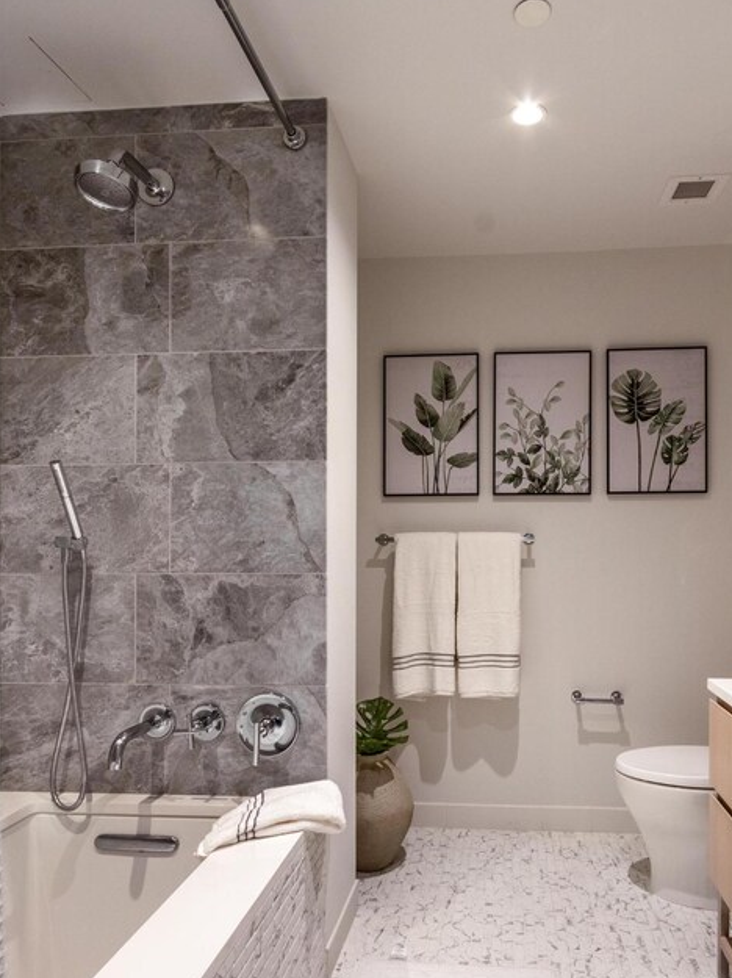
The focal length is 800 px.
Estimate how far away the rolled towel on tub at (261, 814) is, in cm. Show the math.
Edges: (200, 842), (345, 814)
True span ≈ 34.8 cm
Span in the image = √((345 - 200)² + (842 - 814)²) = 148 px
Distance from the camera = focal length × true span / span in the image = 800 × 34.8 / 148 = 188.1 cm
